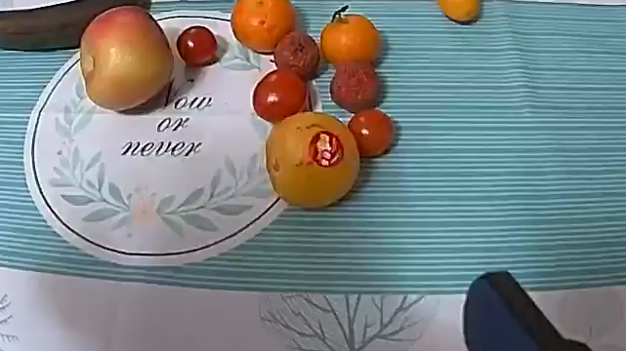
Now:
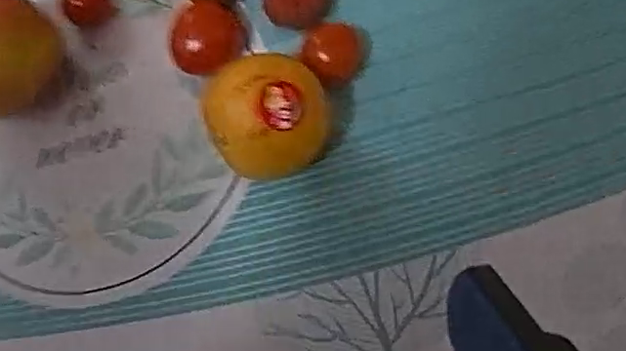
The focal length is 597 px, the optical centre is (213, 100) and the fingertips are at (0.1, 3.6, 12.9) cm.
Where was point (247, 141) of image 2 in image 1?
[295, 168]
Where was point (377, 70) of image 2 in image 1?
[399, 156]
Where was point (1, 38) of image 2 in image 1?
[129, 51]
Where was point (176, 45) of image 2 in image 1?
[257, 95]
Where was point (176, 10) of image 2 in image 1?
[264, 72]
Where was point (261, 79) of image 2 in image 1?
[317, 127]
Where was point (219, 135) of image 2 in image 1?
[273, 162]
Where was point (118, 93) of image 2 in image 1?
[202, 118]
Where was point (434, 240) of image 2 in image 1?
[407, 285]
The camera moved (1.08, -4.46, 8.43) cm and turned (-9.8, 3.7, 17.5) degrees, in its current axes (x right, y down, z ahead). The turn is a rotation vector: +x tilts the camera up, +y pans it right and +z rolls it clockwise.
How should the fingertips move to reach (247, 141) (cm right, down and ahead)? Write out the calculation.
Same point in image 1: (295, 168)
Lens distortion: small
Without the rotation = (295, 168) rotated by (9.8, -3.7, -17.5) degrees = (257, 45)
Parallax in y = 45 − 141 = -96 px
Pixels from centre = 45 − 100 = -55 px
Depth = (focal length × move down − pixels from centre × move ahead) ÷ parallax = (597 × (-4.46) − (-55) × 8.43) ÷ (-96) = (-2662.62 − (-463.65)) ÷ (-96) = -2198.97 ÷ (-96) = 22.9 cm
Right of the camera = (x − centre x) × depth ÷ focal length = (247 − 213) × 22.9 ÷ 597 = 1.3 cm
Down from the camera = (y − centre y) × depth ÷ focal length = (141 − 100) × 22.9 ÷ 597 = 1.6 cm
Offset = (right, down, depth) − fingertips = (1.3, 1.6, 22.9) − (0.1, 3.6, 12.9) = (1.2, -2.0, 10.0) cm
Would closing now pinch that exact spot? no
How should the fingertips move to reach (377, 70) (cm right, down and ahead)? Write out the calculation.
Same point in image 1: (399, 156)
Lens distortion: small
Without the rotation = (399, 156) rotated by (9.8, -3.7, -17.5) degrees = (352, 3)
Parallax in y = 3 − 70 = -67 px
Pixels from centre = 3 − 100 = -97 px
Depth = (focal length × move down − pixels from centre × move ahead) ÷ parallax = (597 × (-4.46) − (-97) × 8.43) ÷ (-67) = (-2662.62 − (-817.71)) ÷ (-67) = -1844.91 ÷ (-67) = 27.5 cm
Right of the camera ≈ 7.8 cm
Down from the camera ≈ -1.4 cm
Offset = (right, down, depth) − fingertips = (7.8, -1.4, 27.5) − (0.1, 3.6, 12.9) = (7.7, -5.0, 14.6) cm
Would closing now pinch that exact spot? no
